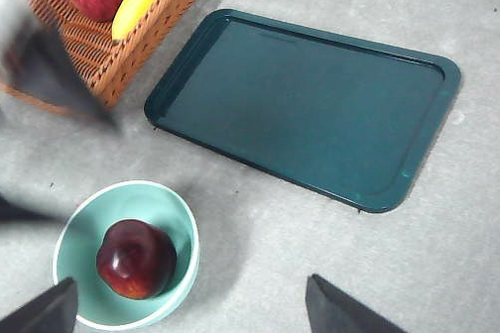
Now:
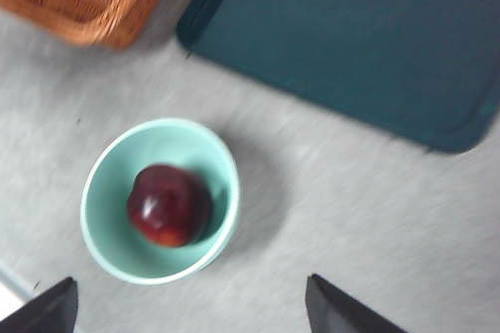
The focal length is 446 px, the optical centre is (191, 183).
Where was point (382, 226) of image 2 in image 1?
[324, 276]
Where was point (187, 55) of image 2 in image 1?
[154, 128]
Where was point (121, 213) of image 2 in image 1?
[89, 268]
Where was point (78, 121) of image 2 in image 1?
[52, 185]
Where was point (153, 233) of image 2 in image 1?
[120, 284]
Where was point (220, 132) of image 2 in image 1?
[182, 193]
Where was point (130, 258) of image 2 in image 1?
[96, 310]
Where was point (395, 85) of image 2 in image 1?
[330, 156]
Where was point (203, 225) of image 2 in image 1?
[167, 277]
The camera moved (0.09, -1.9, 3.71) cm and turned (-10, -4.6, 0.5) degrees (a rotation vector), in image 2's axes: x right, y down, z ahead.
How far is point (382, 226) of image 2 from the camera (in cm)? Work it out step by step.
In image 1: (324, 276)
Lens distortion: small
With the camera's turn undone = (324, 276) rotated by (10, 4.6, -0.5) degrees = (361, 197)
Shift in y = 197 - 226 = -29 px
Pixels from centre = 197 - 183 = 14 px
Depth = (focal length * move down - pixels from centre * move ahead) / shift = (446 * (-1.9) - 14 * 3.71) / (-29) = (-847.4 - 51.94) / (-29) = -899.34 / (-29) = 31.0 cm
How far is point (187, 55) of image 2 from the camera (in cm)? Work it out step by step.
In image 1: (154, 128)
Lens distortion: small
With the camera's turn undone = (154, 128) rotated by (10, 4.6, -0.5) degrees = (188, 47)
Shift in y = 47 - 55 = -8 px, too small to triangulate
Depth: about 40.9 cm
